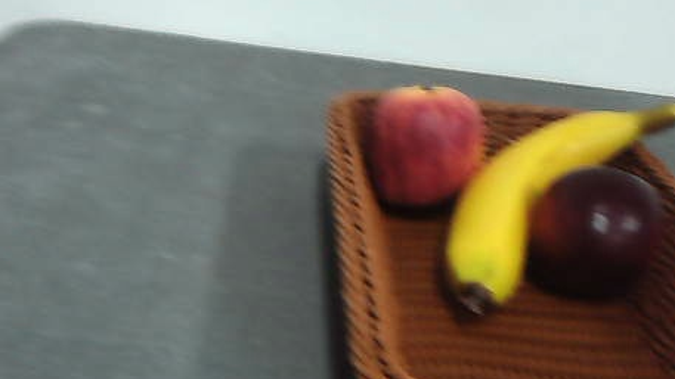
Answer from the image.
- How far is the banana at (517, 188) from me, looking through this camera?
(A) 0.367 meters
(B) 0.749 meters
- A
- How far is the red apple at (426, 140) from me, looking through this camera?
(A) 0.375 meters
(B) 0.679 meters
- A
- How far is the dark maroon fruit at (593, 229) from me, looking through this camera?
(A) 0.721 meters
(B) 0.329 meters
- B
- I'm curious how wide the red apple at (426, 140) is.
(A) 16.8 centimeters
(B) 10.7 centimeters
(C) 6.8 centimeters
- C
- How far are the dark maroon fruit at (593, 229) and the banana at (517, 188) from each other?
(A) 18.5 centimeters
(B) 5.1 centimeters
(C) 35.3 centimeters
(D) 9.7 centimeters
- B
